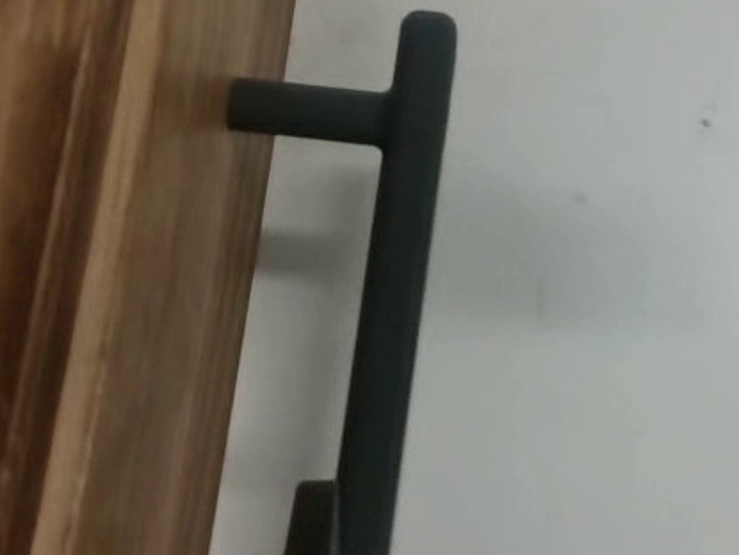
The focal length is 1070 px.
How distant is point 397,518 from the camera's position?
0.32 meters

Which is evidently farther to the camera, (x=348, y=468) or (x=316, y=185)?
(x=316, y=185)

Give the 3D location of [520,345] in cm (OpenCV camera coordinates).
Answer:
(4.5, 2.0, 32.0)

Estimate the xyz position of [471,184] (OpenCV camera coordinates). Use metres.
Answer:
(0.031, -0.029, 0.332)

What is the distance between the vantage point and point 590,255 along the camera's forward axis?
32.2 centimetres

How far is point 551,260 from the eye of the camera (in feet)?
1.06

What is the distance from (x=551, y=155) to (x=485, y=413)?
0.267 feet

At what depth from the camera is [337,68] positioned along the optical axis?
1.130 feet

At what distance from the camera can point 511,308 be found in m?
0.32

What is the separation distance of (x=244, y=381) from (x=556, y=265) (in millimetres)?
101

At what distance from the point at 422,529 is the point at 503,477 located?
0.092ft

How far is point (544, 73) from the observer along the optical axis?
334 millimetres

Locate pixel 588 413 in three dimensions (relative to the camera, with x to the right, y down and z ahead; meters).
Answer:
(0.064, 0.040, 0.313)

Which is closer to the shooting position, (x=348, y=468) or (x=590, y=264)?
(x=348, y=468)

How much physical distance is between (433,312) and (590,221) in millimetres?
54

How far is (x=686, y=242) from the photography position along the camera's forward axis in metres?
0.32

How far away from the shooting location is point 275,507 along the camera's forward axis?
0.32 metres

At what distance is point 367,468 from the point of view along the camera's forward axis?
0.771ft

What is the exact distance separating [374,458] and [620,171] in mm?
137

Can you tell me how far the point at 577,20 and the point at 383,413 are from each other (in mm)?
159

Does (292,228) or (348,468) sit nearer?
(348,468)
